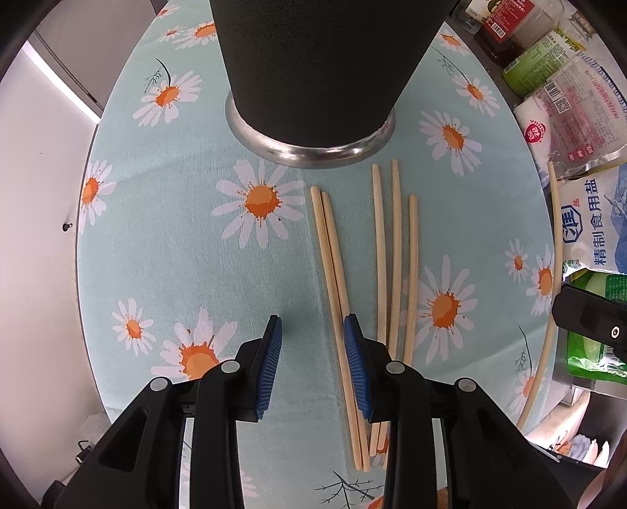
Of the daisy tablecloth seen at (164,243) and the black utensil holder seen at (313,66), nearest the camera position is the black utensil holder.
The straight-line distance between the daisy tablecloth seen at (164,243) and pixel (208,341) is 6.5 cm.
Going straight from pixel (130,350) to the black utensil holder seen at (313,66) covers 18.6 cm.
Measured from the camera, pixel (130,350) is 11.9 cm away.
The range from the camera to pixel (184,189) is 13.1 cm.
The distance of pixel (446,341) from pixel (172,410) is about 15.6 cm.
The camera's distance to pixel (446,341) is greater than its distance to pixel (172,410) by 7.8 cm.
